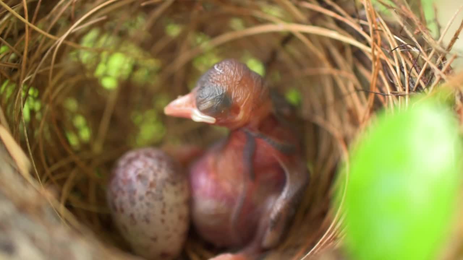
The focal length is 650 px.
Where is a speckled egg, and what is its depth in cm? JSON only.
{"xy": [150, 202], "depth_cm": 11.6}
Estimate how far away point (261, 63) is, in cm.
14.6
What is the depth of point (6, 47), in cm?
10.7
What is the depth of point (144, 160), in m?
0.12
